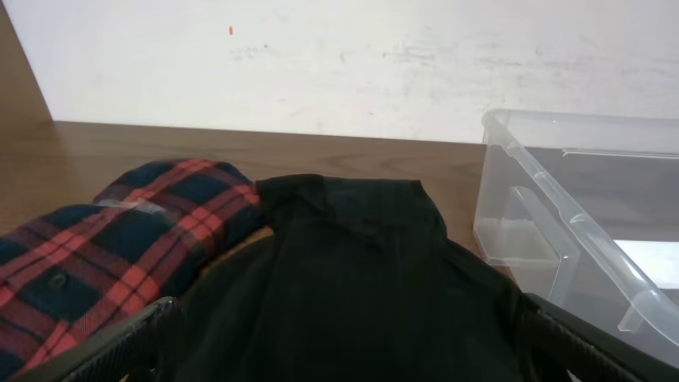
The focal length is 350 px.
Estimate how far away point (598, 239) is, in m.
0.187
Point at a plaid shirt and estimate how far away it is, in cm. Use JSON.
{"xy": [111, 254], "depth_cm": 25.1}
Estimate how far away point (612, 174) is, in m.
0.366
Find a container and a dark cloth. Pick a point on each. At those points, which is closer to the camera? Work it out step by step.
Container: at (576, 221), depth ≈ 20.2 cm
Dark cloth: at (354, 298), depth ≈ 25.7 cm
Compare the depths: 20.2 < 25.7
Closer to the camera: container
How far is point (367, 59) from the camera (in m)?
0.527
